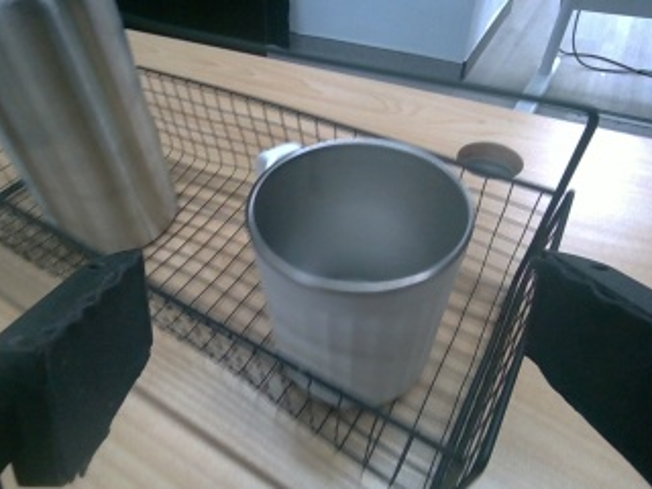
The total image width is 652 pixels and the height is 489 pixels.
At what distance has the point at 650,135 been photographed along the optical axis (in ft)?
4.936

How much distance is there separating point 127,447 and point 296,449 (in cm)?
8.2

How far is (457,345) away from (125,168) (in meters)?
0.218

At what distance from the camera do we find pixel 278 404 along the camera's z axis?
8.81 inches

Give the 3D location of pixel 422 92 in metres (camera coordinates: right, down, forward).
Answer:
(0.094, -0.149, 0.442)

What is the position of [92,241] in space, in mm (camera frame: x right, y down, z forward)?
(-151, -2, 277)

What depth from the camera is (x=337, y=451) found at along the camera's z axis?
0.208 meters

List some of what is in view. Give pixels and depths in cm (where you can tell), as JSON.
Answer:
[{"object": "basket wall", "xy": [520, 296]}, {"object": "tall cup", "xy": [66, 113], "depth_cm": 22.0}, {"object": "mug", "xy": [357, 265], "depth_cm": 24.2}]

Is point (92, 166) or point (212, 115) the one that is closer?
point (92, 166)

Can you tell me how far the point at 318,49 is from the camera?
1917 millimetres

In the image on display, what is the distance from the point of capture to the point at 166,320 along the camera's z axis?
0.259m

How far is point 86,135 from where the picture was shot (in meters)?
0.233

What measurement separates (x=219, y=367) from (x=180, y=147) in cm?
22.2

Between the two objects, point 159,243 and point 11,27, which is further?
point 159,243

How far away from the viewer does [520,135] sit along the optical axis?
0.387 meters

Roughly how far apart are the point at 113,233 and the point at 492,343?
0.237 metres

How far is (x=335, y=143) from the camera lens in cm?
20.1

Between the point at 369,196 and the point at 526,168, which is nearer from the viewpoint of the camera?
the point at 369,196
